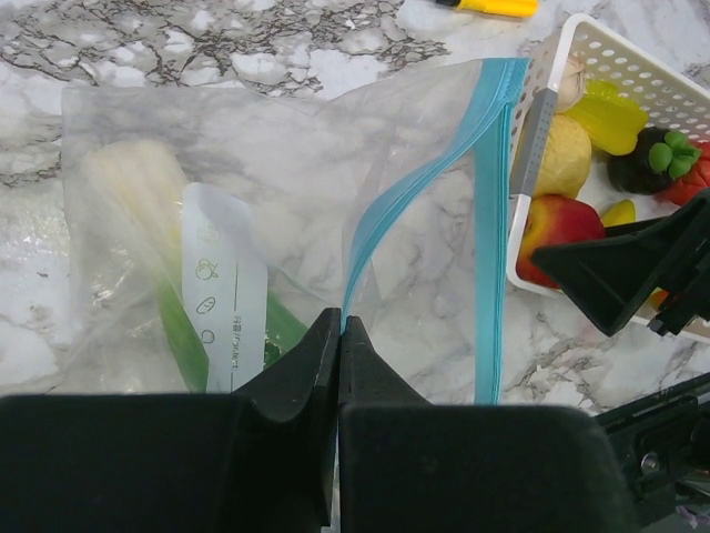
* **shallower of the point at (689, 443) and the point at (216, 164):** the point at (216, 164)
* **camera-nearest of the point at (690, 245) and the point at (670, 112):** the point at (690, 245)
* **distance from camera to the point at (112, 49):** 0.287 m
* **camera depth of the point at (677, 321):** 0.263 m
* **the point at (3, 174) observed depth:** 0.271 m
